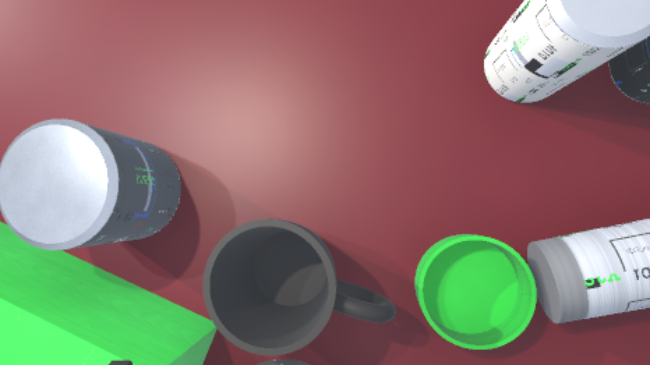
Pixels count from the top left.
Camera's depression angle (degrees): 85°
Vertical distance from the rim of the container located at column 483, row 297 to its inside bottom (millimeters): 29 mm
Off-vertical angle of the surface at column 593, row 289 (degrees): 80°
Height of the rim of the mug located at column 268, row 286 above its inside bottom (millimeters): 87 mm
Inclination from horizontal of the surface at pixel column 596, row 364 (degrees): 0°
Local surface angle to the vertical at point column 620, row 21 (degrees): 90°
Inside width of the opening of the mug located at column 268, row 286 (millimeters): 66 mm
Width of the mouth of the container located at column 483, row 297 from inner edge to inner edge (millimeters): 64 mm
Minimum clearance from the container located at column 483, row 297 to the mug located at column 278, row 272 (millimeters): 19 mm
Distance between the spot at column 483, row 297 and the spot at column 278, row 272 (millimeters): 139 mm
